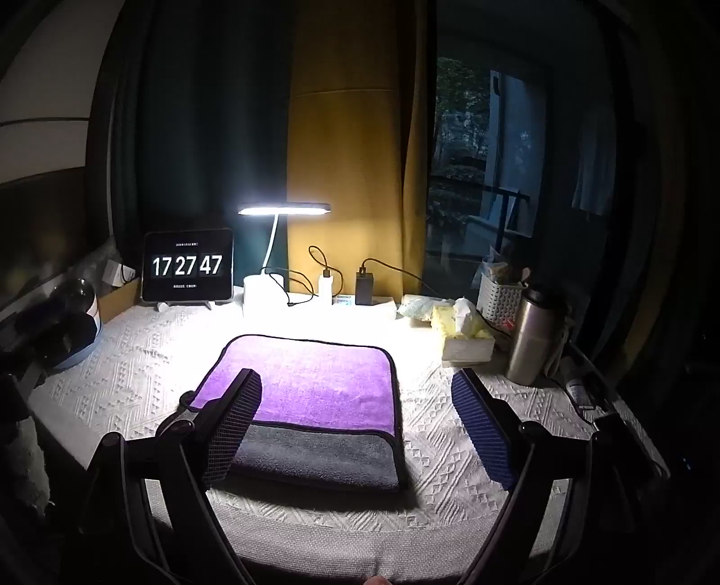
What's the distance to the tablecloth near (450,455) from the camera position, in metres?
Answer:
0.294m
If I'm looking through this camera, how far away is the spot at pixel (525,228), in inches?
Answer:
81.5in
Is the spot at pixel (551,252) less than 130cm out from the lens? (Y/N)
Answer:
N
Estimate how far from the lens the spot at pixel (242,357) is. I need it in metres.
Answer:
0.448m
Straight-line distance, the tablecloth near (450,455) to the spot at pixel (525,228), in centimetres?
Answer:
237.6cm
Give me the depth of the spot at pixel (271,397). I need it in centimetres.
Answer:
37.3cm
